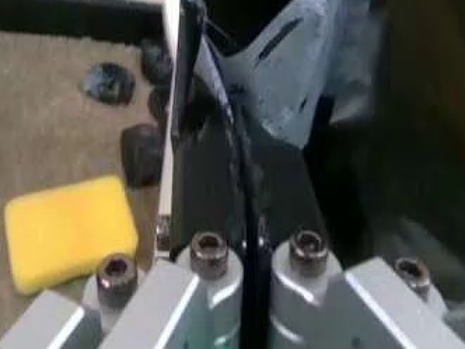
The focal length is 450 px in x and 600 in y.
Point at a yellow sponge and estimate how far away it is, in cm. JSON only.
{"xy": [70, 230], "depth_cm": 41.7}
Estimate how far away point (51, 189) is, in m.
0.44
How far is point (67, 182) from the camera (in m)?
0.47
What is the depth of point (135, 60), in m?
0.59
